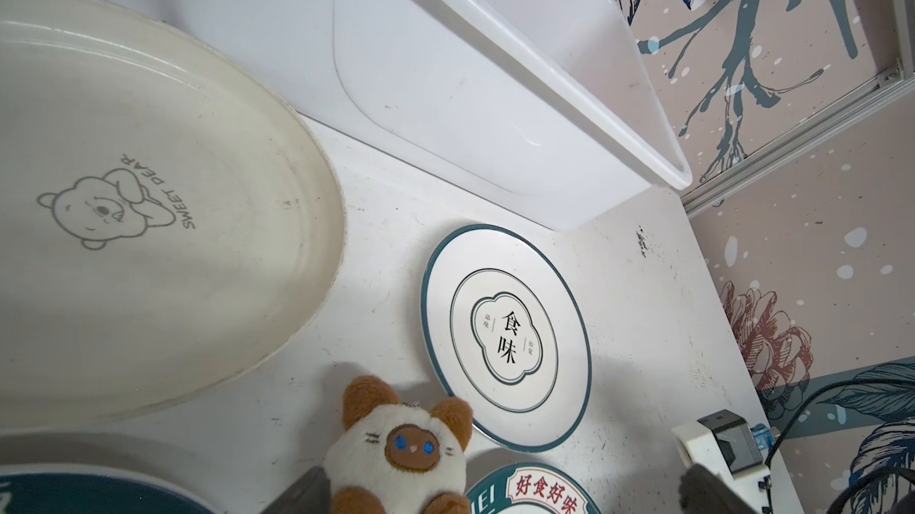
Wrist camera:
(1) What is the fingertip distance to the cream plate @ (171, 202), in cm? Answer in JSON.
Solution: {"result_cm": 21.4}
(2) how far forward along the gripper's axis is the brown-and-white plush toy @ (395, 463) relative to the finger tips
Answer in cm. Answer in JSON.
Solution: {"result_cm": 5.8}
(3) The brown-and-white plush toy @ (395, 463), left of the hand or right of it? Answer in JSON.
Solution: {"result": "left"}
